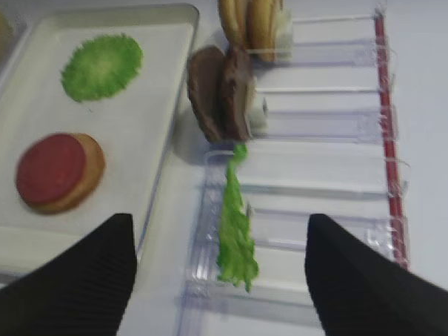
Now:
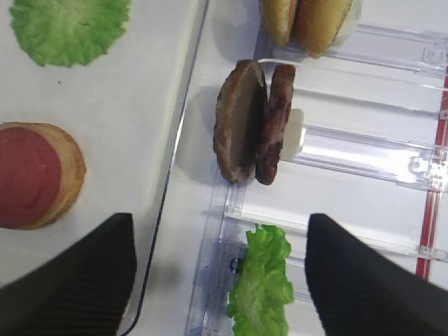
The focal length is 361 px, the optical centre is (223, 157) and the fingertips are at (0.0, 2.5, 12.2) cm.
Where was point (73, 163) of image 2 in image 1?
[95, 155]
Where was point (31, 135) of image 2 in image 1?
[66, 137]
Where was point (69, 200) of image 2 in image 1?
[91, 183]
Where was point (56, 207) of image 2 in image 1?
[79, 186]
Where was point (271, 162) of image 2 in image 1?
[227, 92]
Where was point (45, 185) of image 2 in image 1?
[72, 170]
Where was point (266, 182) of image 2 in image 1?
[230, 119]
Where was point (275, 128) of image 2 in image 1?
[228, 70]
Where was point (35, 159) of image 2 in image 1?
[67, 153]
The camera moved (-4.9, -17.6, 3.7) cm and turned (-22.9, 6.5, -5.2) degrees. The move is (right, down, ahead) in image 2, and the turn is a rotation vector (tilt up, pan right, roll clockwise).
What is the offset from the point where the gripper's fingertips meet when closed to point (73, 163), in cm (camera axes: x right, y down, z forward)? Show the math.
Same point in image 1: (95, 155)
Lens distortion: small
With the camera's turn undone = (95, 155) rotated by (22.9, -6.5, 5.2) degrees = (39, -18)
Parallax in y = -18 - 163 = -181 px
Pixels from centre = -18 - 157 = -175 px
Depth = (focal length * move down - pixels from centre * move ahead) / parallax = (361 * (-17.6) - (-175) * 3.7) / (-181) = (-6353.6 - (-647.5)) / (-181) = -5706.1 / (-181) = 31.5 cm
Right of the camera = (x - centre x) * depth / focal length = (73 - 223) * 31.5 / 361 = -13.1 cm
Down from the camera = (y - centre y) * depth / focal length = (163 - 157) * 31.5 / 361 = 0.5 cm
Offset = (right, down, depth) - fingertips = (-13.1, 0.5, 31.5) - (0.0, 2.5, 12.2) = (-13.1, -2.0, 19.3) cm
Between the fingers? no
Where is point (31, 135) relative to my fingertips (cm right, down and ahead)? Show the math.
Same point in image 1: (66, 137)
Lens distortion: small
With the camera's turn undone = (66, 137) rotated by (22.9, -6.5, 5.2) degrees = (1, -46)
Parallax in y = -46 - 135 = -181 px
Pixels from centre = -46 - 157 = -203 px
Depth = (focal length * move down - pixels from centre * move ahead) / parallax = (361 * (-17.6) - (-203) * 3.7) / (-181) = (-6353.6 - (-751.1)) / (-181) = -5602.5 / (-181) = 31.0 cm
Right of the camera ≈ -16.4 cm
Down from the camera ≈ -1.8 cm
Offset = (right, down, depth) - fingertips = (-16.4, -1.8, 31.0) - (0.0, 2.5, 12.2) = (-16.4, -4.3, 18.8) cm
Between the fingers? no
